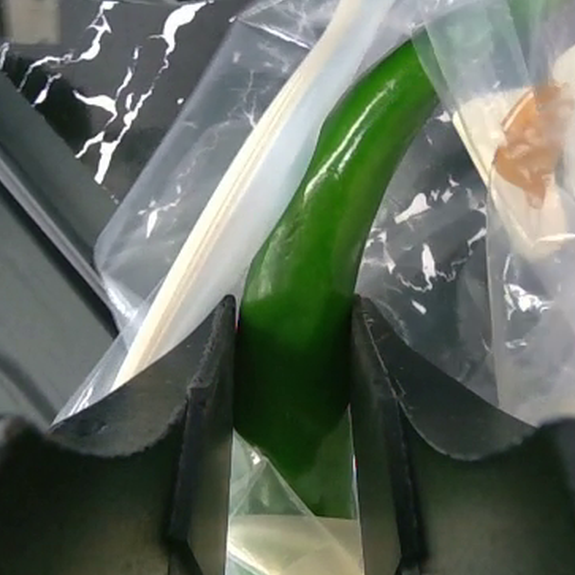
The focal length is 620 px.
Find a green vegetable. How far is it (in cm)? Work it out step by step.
Pixel: (292, 376)
Endpoints: (283, 475), (364, 76)
Apparent span = sqrt((364 - 283)^2 + (475 - 76)^2) = 407 px
Real span ≈ 8.7 cm
Depth = focal length * real span / apparent span = 620 * 8.7 / 407 = 13.3 cm
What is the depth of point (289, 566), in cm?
13.3
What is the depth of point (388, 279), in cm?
23.2
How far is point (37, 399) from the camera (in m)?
0.28
